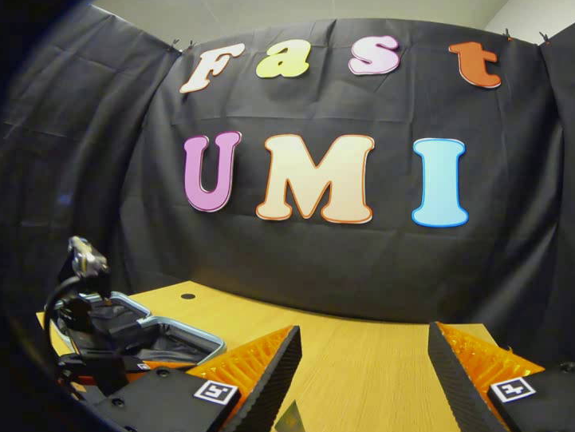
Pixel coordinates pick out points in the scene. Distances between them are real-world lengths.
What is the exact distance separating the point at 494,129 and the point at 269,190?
0.385 meters

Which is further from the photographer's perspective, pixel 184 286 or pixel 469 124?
pixel 184 286

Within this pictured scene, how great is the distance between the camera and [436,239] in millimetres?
315

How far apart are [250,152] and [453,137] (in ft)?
1.085

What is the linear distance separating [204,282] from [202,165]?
0.256m

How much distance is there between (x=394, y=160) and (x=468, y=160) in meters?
0.117

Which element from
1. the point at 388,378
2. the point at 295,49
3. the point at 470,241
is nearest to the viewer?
the point at 388,378

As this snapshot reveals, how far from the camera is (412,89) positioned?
0.338m

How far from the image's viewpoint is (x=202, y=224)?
457mm

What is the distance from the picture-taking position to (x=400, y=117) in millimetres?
342

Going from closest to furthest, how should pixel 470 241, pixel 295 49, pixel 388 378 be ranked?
1. pixel 388 378
2. pixel 470 241
3. pixel 295 49

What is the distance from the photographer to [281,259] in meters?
0.399

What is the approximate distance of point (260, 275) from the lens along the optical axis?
420 mm

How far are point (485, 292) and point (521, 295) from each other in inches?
3.19

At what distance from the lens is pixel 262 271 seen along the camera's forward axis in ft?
1.367

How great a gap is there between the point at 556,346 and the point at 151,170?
2.996 ft

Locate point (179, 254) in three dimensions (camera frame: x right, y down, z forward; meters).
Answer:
(-0.234, 0.087, 0.500)

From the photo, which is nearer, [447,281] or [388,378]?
[388,378]

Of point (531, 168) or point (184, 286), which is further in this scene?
point (184, 286)

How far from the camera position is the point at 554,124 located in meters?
0.236

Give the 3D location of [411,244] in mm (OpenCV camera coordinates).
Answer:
(174, 48, 328)

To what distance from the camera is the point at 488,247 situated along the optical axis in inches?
11.41

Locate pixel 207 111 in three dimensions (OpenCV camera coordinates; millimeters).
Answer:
(-178, -232, 467)
